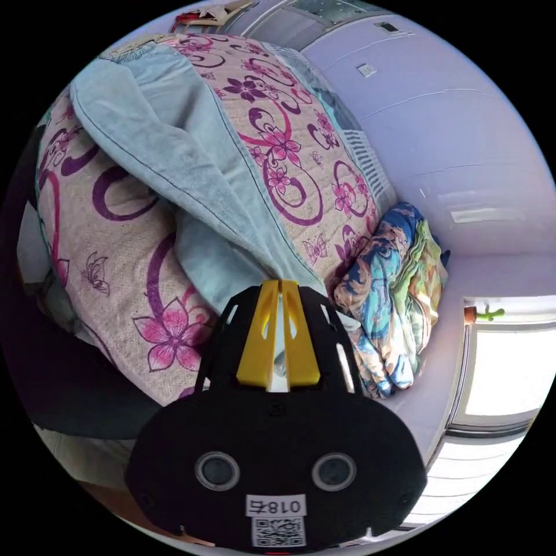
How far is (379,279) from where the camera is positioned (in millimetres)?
430

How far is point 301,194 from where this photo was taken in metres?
0.367

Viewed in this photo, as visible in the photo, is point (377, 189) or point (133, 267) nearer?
point (133, 267)

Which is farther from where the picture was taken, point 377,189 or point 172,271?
point 377,189

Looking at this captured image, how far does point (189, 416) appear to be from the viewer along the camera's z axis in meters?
0.040

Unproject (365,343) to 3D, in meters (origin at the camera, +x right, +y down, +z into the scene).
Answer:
(0.248, 0.167, 0.419)

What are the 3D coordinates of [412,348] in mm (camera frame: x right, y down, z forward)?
(553, 264, 514)

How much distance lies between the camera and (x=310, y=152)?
0.387 metres

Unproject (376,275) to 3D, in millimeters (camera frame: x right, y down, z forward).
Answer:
(282, -27, 429)

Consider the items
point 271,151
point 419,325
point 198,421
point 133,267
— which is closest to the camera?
point 198,421

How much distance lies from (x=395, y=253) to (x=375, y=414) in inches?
23.70

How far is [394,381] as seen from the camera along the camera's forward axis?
1.575ft

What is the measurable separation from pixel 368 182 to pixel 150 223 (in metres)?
0.871

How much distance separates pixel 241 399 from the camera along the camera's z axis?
0.047 metres

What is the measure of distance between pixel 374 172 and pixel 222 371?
1115mm

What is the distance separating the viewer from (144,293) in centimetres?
18.4

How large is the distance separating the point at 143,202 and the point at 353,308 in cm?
48.6

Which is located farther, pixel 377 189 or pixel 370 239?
pixel 377 189

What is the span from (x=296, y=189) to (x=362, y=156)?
67.8 centimetres

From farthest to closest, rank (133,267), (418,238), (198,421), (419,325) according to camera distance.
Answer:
(418,238), (419,325), (133,267), (198,421)

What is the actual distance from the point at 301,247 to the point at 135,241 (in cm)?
32.8

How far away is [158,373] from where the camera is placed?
0.629ft

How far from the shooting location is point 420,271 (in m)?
0.533
